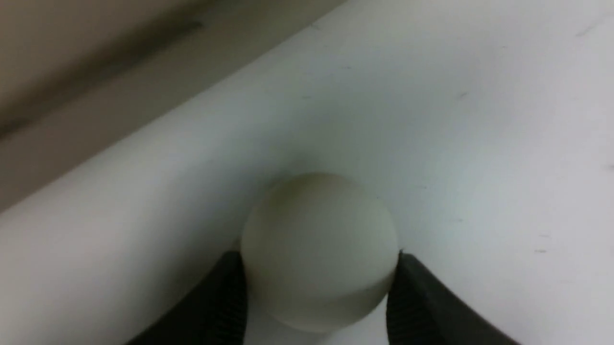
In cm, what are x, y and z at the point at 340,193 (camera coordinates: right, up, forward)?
(0.8, -0.4, 10.6)

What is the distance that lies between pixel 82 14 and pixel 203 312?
0.115 m

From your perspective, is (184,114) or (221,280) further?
(184,114)

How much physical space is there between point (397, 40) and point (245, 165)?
0.260 ft

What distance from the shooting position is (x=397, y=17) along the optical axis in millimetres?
173

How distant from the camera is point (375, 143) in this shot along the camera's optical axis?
15.4 cm

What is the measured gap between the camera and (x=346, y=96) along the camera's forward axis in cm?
15.8

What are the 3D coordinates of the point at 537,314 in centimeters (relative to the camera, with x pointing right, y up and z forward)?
(7.6, -4.6, 14.5)

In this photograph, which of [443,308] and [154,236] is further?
[154,236]

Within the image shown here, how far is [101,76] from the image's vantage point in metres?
0.140

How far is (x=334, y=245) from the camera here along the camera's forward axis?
3.93 inches

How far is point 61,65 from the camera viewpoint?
0.138 metres

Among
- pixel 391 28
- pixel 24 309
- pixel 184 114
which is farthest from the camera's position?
pixel 391 28

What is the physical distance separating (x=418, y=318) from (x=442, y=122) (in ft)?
0.292

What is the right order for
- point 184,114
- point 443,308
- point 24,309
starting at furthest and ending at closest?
point 184,114 → point 24,309 → point 443,308

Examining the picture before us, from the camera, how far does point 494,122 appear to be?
0.166 metres

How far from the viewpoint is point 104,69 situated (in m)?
0.141

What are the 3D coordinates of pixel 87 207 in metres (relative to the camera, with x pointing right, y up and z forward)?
(-0.066, -0.009, 0.130)

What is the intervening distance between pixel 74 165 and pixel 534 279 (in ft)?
0.504

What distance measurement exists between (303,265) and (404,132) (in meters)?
0.078

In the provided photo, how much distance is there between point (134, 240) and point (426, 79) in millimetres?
118

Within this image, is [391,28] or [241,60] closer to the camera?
[241,60]

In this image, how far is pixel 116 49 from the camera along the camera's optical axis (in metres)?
0.143
